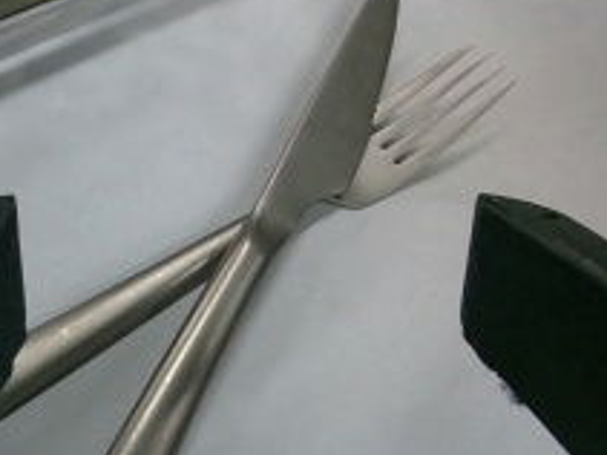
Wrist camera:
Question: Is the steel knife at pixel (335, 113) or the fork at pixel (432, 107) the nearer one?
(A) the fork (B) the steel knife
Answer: B

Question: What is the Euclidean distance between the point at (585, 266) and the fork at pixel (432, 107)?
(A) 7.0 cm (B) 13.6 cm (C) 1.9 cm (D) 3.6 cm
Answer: B

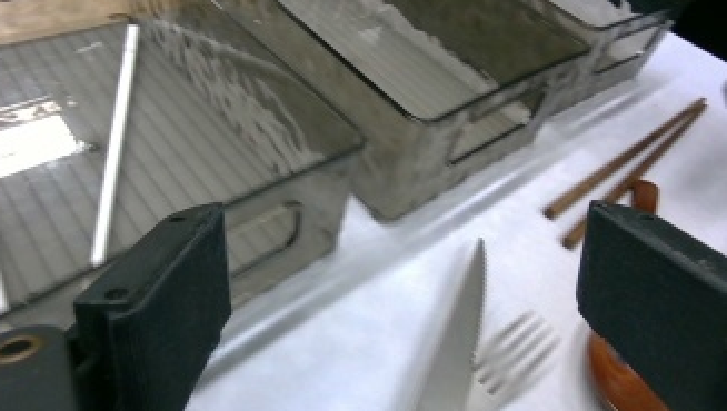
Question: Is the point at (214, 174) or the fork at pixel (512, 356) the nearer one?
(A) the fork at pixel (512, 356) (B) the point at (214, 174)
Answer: A

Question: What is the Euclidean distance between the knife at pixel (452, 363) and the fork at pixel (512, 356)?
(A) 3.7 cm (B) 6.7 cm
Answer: A

